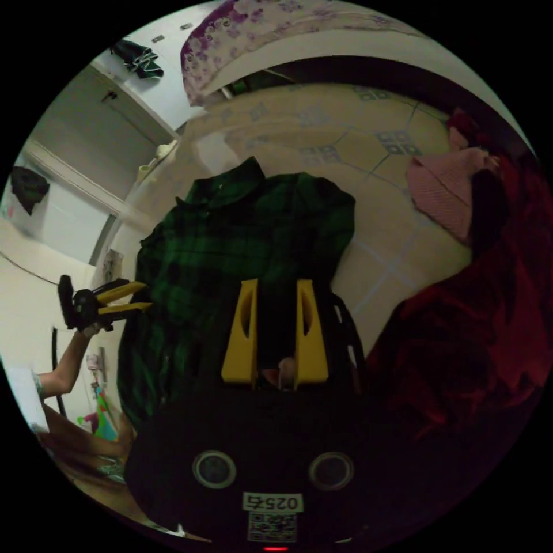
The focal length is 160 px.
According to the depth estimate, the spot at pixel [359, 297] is 0.179 m from the camera.
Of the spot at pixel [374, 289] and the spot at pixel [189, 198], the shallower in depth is the spot at pixel [374, 289].
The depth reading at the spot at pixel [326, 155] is 0.253 m.
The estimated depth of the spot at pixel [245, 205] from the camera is 0.270 m.
